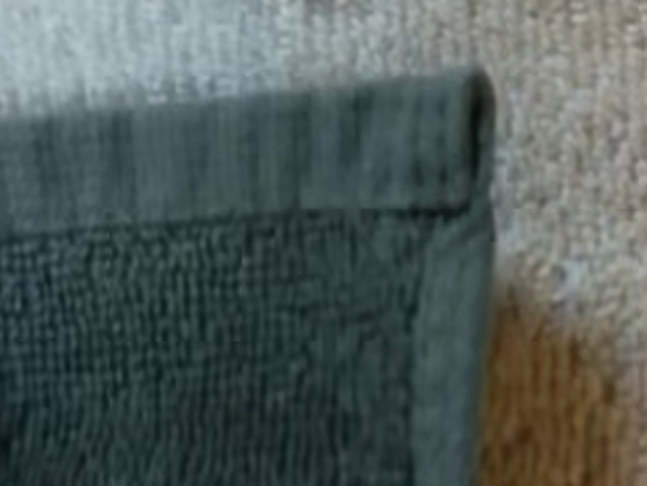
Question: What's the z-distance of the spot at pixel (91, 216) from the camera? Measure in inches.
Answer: 5.7 in

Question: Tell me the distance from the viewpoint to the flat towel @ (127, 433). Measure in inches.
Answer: 5.6 in

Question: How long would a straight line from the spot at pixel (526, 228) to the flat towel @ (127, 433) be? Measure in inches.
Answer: 2.3 in

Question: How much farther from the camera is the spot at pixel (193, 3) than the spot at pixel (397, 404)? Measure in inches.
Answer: 1.1 in

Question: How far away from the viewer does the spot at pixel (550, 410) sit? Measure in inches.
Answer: 6.5 in

